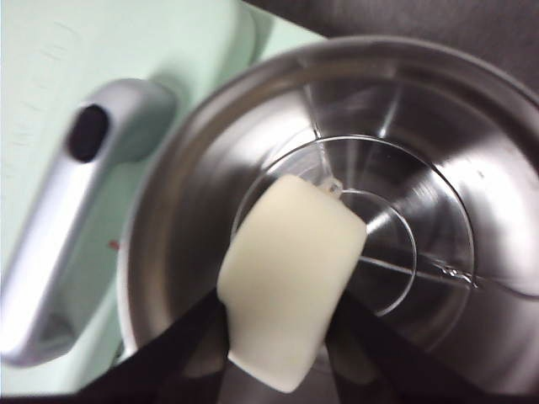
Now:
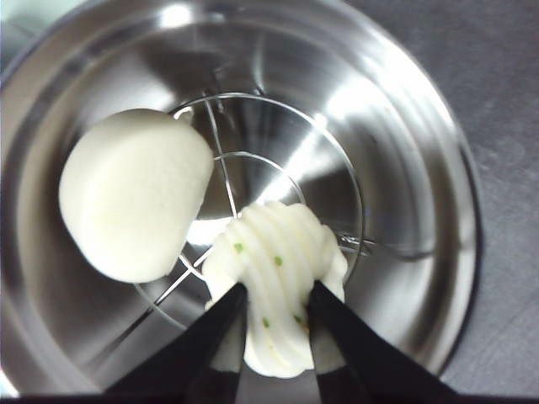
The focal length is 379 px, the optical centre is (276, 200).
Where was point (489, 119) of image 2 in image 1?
out of view
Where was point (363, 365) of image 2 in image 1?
on the gripper
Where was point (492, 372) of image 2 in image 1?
out of view
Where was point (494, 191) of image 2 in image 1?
out of view
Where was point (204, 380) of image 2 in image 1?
on the gripper
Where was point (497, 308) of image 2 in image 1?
out of view
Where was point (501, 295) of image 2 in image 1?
out of view
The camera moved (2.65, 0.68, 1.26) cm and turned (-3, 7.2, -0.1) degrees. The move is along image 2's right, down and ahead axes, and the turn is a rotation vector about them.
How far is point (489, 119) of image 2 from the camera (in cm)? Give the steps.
In image 1: out of view, so can't triangulate
Depth ≈ 23.6 cm
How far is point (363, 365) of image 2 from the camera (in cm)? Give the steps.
In image 1: it moves with the camera, so can't triangulate
Depth ≈ 7.4 cm
